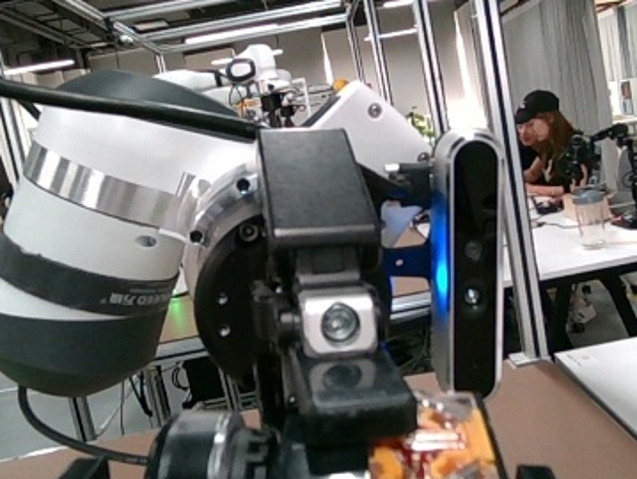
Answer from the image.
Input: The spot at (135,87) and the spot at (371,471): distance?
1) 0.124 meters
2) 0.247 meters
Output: 2
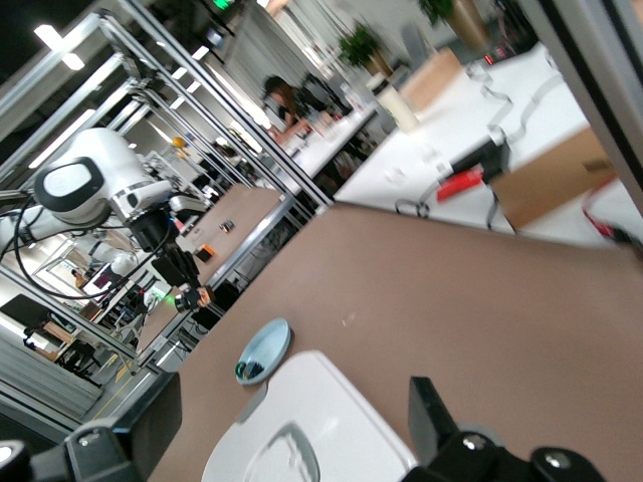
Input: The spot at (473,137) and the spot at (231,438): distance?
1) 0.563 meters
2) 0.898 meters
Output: 2
